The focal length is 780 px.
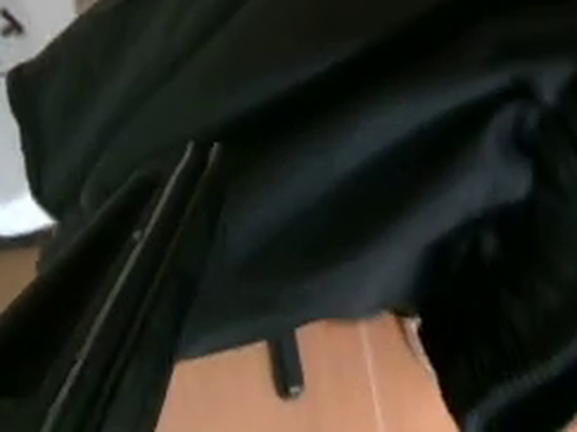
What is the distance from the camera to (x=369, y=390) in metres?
1.25

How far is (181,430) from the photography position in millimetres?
1177

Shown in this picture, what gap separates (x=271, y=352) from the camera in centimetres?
124.2

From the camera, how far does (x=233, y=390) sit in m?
1.21
